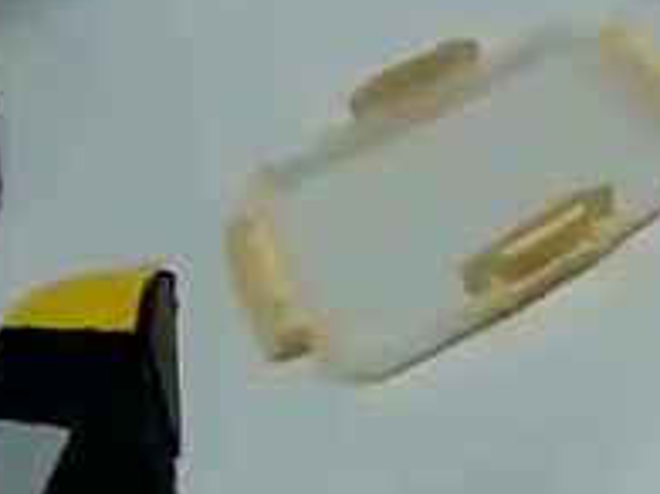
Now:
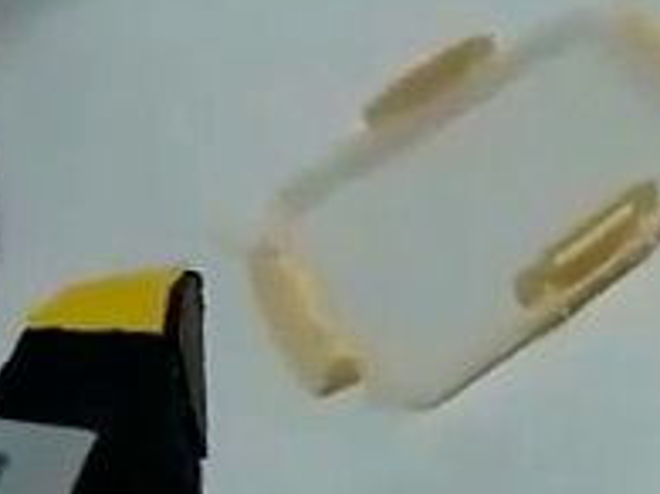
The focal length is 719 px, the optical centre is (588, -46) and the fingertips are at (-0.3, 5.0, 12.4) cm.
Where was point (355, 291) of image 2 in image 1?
[320, 268]
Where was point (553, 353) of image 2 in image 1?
[503, 341]
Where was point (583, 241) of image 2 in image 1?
[531, 237]
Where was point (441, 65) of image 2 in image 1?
[424, 64]
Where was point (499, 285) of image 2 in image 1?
[449, 272]
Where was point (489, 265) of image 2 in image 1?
[442, 253]
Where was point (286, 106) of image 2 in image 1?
[281, 90]
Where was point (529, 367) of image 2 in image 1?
[479, 352]
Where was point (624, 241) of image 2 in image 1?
[576, 242]
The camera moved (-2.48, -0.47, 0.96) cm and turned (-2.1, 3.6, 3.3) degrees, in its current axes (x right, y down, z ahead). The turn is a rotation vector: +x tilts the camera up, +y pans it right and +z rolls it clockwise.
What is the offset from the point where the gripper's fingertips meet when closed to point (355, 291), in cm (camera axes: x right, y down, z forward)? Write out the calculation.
Same point in image 1: (320, 268)
Lens distortion: large, but it has little effect on this depth
With the camera's turn undone = (320, 268) rotated by (2.1, -3.6, -3.3) degrees = (290, 261)
Parallax in x = 290 - 355 = -65 px
Pixels from centre = 290 - 588 = -298 px
Depth = (focal length * move right - pixels from centre * move ahead) / parallax = (719 * (-2.48) - (-298) * 0.96) / (-65) = (-1783.12 - (-286.08)) / (-65) = -1497.04 / (-65) = 23.0 cm
Right of the camera ~ -8.4 cm
Down from the camera ~ 12.2 cm
From the fingertips = (right, down, depth) - fingertips = (-8.4, 12.2, 23.0) - (-0.3, 5.0, 12.4) = (-8.1, 7.2, 10.6) cm
Would the fingertips close on that exact spot? no
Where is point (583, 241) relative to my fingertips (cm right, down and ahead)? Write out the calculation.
Same point in image 1: (531, 237)
Lens distortion: large, but it has little effect on this depth
With the camera's turn undone = (531, 237) rotated by (2.1, -3.6, -3.3) degrees = (502, 213)
Parallax in x = 502 - 583 = -81 px
Pixels from centre = 502 - 588 = -86 px
Depth = (focal length * move right - pixels from centre * move ahead) / parallax = (719 * (-2.48) - (-86) * 0.96) / (-81) = (-1783.12 - (-82.56)) / (-81) = -1700.56 / (-81) = 21.0 cm
Right of the camera ~ -0.1 cm
Down from the camera ~ 8.9 cm
From the fingertips = (right, down, depth) - fingertips = (-0.1, 8.9, 21.0) - (-0.3, 5.0, 12.4) = (0.2, 3.9, 8.6) cm
Would the fingertips close on that exact spot? no
